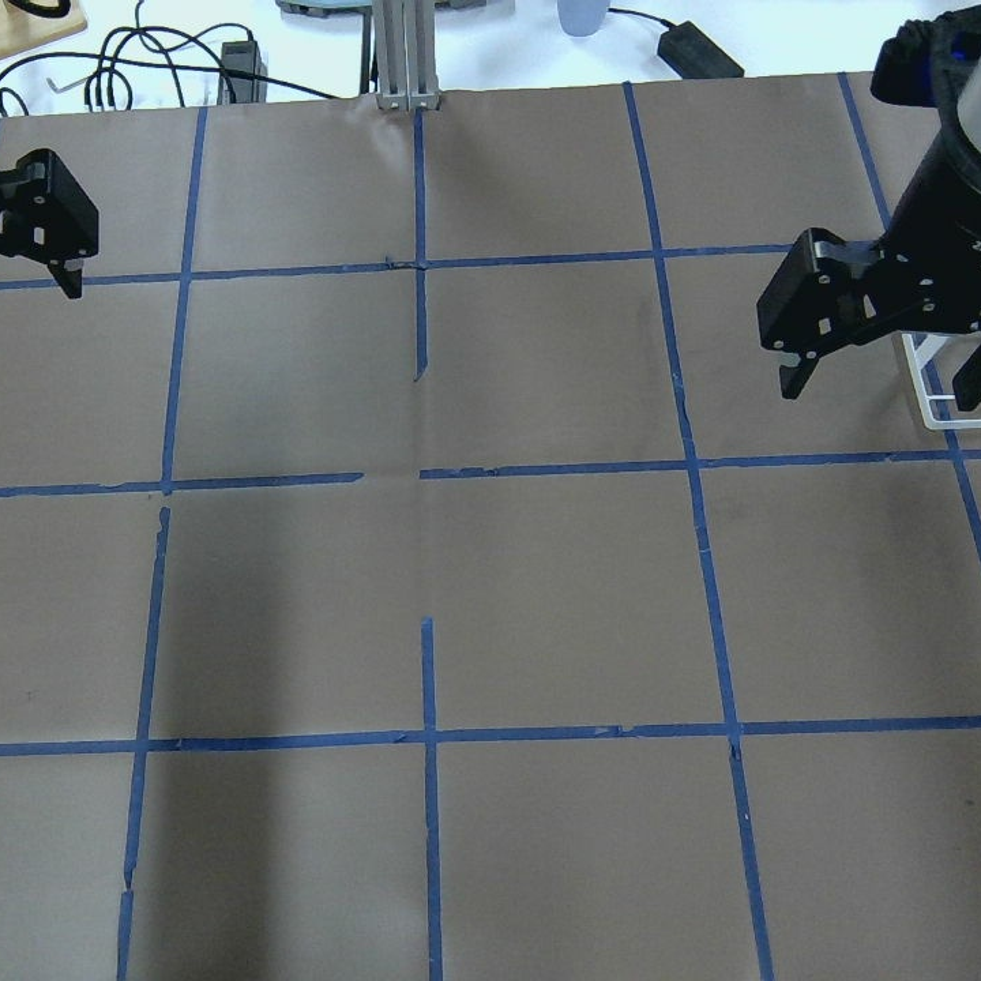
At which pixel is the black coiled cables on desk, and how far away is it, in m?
(226, 49), 1.216 m
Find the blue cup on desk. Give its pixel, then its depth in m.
(578, 18), 1.189 m
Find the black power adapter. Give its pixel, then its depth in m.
(684, 49), 1.162 m
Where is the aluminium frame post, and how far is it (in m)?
(405, 42), 0.985 m
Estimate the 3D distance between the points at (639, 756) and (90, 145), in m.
0.876
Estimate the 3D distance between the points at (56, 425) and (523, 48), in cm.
75.4
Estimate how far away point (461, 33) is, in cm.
122.8
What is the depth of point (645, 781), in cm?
76.5
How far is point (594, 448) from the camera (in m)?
0.887
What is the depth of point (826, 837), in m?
0.739
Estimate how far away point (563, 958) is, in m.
0.711
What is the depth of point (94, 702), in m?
0.809
